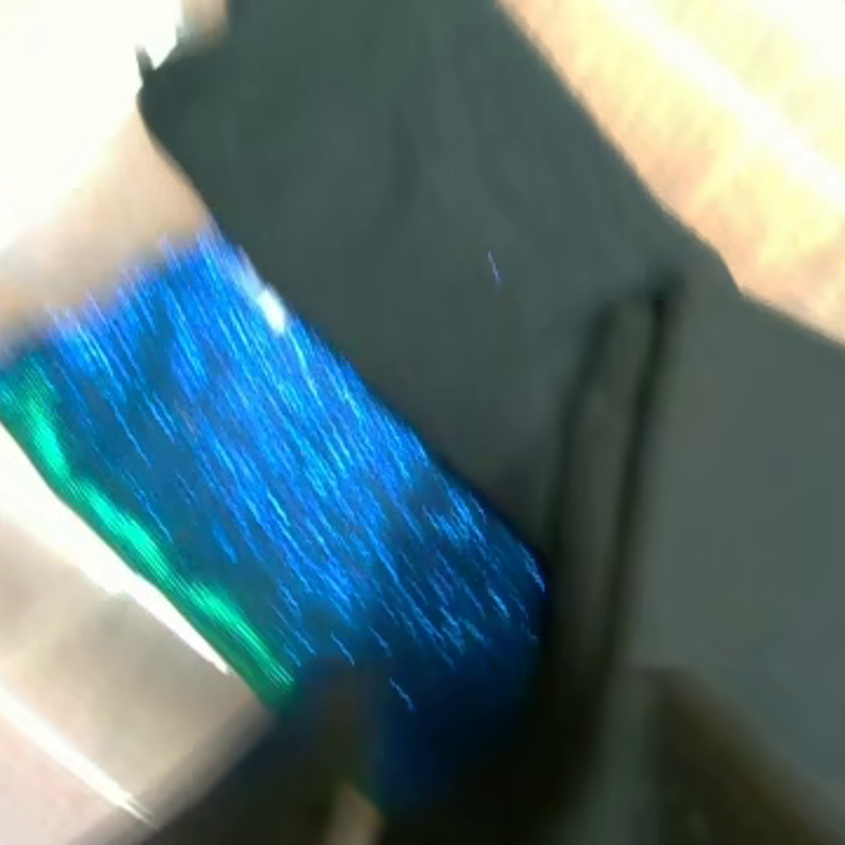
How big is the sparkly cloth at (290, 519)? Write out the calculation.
Real size ≈ 19.0 cm
Edges: (82, 306), (497, 731)
Size in pixels = sqrt((497 - 82)^2 + (731 - 306)^2) = 594 px
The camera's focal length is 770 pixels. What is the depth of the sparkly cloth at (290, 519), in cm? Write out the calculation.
Distance = focal length * real size / size in pixels = 770 * 19.0 / 594 = 24.6 cm
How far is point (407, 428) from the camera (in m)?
0.24
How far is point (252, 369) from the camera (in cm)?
23.9
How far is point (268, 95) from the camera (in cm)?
21.3
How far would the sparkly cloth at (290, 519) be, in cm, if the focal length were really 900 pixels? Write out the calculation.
Distance = focal length * real size / size in pixels = 900 * 19.0 / 594 = 28.8 cm
